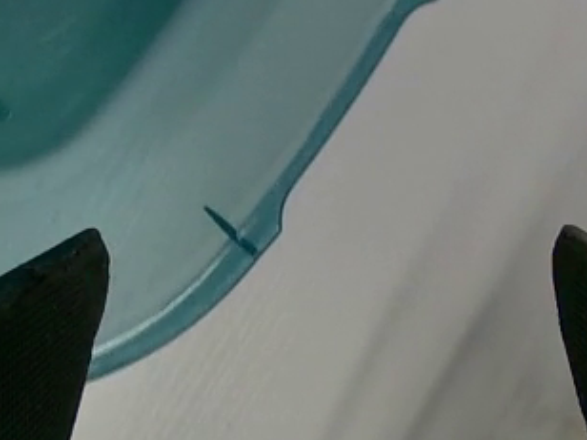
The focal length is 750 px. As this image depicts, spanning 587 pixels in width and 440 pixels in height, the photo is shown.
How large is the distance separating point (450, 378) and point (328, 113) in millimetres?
243

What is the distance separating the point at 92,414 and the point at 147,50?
0.495 ft

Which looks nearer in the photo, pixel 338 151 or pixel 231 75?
pixel 231 75

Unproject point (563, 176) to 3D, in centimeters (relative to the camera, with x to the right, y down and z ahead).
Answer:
(14.8, -2.4, 39.9)

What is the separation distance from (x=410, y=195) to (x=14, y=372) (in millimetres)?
262

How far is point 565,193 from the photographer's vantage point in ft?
1.33

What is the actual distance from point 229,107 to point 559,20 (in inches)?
7.02

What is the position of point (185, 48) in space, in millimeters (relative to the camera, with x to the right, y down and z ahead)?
(-39, -63, 273)

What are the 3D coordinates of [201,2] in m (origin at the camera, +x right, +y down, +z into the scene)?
(-0.034, -0.080, 0.269)

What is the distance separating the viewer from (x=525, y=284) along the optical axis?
418 millimetres

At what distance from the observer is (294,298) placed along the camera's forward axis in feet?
1.12

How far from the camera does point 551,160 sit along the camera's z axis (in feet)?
1.28

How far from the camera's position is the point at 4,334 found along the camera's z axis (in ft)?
0.35

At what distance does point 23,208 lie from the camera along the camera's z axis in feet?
0.89

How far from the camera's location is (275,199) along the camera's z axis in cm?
21.9

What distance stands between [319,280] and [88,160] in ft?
0.40

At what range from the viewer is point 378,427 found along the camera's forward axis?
1.319 ft

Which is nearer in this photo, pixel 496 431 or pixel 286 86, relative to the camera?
pixel 286 86

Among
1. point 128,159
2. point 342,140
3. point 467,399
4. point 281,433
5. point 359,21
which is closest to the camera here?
point 359,21

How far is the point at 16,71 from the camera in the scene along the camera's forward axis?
0.821 feet

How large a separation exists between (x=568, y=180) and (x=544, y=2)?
10.5 cm

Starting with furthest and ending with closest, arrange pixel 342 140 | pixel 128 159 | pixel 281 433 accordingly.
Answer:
pixel 281 433, pixel 342 140, pixel 128 159

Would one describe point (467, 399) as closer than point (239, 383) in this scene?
No
